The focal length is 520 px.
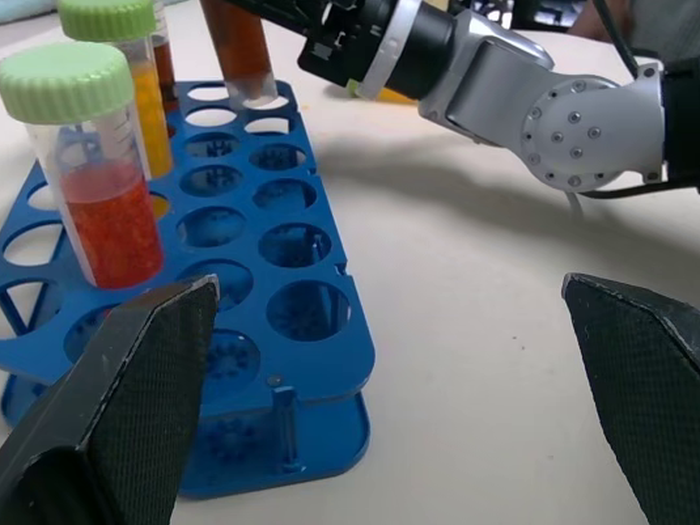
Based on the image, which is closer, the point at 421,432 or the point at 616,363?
the point at 616,363

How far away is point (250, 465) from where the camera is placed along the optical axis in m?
0.173

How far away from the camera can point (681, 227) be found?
11.42 inches

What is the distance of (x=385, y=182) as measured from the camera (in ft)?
1.021

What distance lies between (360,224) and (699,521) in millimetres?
225

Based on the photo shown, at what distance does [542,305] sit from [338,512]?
0.435 feet

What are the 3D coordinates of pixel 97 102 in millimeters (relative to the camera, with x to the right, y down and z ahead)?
(-73, -46, 145)

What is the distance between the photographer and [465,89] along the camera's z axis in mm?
267

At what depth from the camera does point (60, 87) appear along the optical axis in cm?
13.7

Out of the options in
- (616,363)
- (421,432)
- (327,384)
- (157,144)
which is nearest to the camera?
(616,363)

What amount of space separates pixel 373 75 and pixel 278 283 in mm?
133

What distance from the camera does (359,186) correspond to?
0.308 meters

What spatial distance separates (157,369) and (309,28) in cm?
21.9

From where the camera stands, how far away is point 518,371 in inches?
8.27

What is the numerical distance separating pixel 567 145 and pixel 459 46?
0.243ft

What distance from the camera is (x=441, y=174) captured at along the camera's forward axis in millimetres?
321

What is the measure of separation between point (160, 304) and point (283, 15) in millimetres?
210

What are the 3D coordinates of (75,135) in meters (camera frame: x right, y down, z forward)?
(-0.080, -0.037, 0.146)

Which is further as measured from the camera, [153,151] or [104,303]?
[153,151]

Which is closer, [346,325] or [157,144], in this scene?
[346,325]

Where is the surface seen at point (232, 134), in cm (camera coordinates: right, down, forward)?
(-6.2, -6.8, 26.9)

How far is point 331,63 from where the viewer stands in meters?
0.260

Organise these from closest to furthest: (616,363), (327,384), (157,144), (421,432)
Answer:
(616,363)
(327,384)
(421,432)
(157,144)
